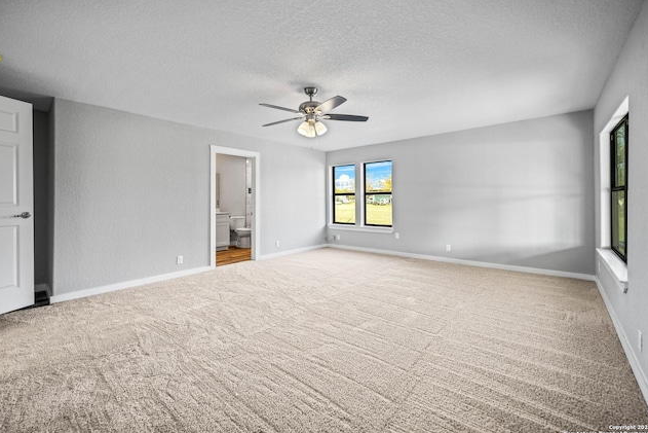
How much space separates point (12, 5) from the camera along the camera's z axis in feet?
6.18

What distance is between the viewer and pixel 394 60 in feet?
8.75

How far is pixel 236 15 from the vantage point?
2021mm

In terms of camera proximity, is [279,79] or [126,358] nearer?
[126,358]

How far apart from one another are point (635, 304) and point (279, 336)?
265 cm

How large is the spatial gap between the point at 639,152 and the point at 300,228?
553cm

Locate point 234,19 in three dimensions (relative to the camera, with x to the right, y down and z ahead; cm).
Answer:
(-62, -137, 206)

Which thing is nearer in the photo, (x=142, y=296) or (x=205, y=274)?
(x=142, y=296)

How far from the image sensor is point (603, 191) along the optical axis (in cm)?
362

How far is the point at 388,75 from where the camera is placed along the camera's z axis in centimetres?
300

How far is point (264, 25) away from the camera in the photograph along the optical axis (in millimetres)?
2129

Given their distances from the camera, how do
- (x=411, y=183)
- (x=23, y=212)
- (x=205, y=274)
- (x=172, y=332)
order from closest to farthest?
1. (x=172, y=332)
2. (x=23, y=212)
3. (x=205, y=274)
4. (x=411, y=183)

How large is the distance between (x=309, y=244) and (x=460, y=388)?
5.38 metres

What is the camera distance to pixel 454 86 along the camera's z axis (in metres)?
3.29

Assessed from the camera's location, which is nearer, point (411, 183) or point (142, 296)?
point (142, 296)

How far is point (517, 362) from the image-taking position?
6.99ft

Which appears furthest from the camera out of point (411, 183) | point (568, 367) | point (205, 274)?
point (411, 183)

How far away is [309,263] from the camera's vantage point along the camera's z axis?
5.52 meters

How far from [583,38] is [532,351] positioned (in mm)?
2457

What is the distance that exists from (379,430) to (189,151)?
4631 mm

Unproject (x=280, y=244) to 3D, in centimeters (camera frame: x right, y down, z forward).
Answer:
(-93, 60, 637)

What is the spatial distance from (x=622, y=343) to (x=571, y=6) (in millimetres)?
2519

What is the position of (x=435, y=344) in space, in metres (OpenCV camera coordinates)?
(0.92, 1.04, 2.42)
